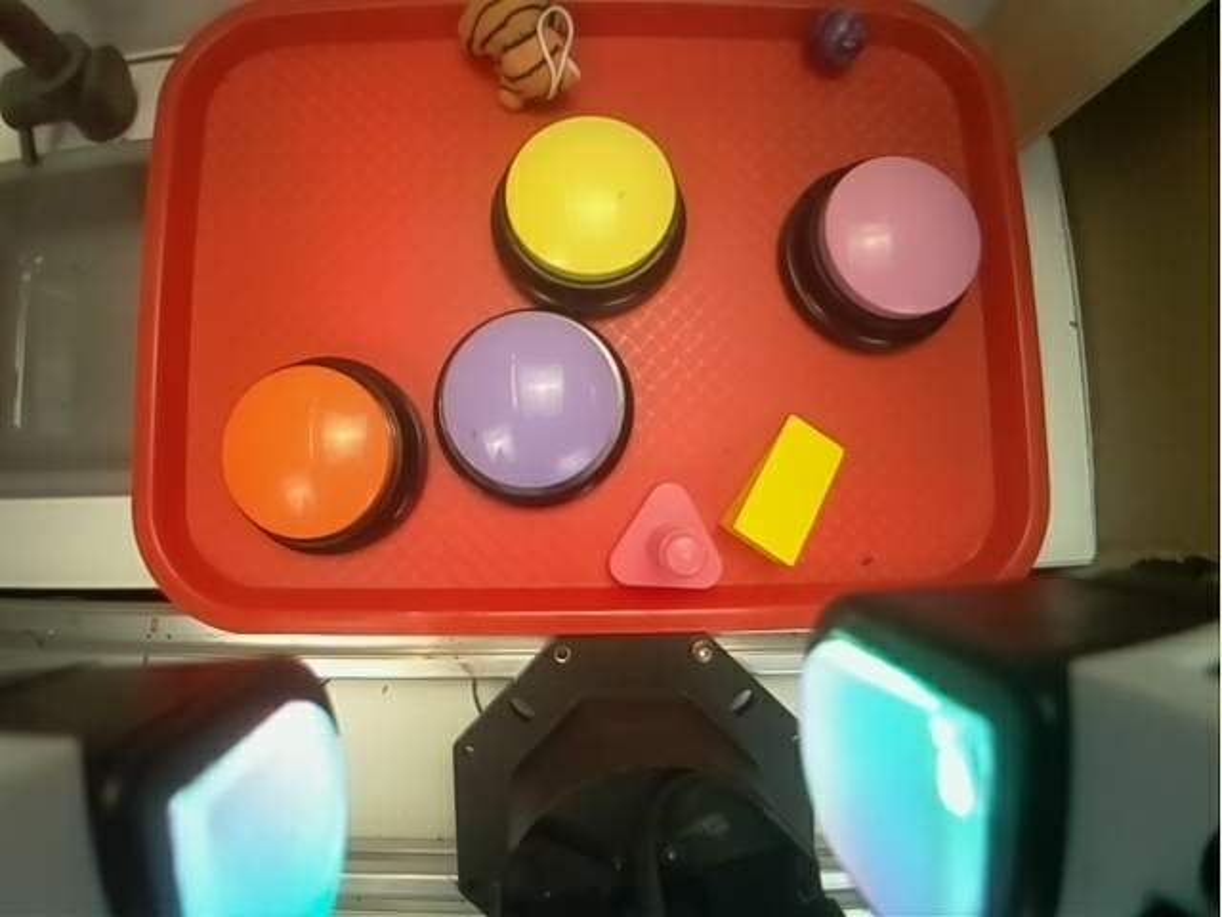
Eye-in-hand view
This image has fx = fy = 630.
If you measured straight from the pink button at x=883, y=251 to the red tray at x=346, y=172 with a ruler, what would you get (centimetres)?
The segment joining the pink button at x=883, y=251 and the red tray has a length of 24.1 cm.

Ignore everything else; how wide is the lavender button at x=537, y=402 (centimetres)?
The real-world width of the lavender button at x=537, y=402 is close to 7.5 cm.

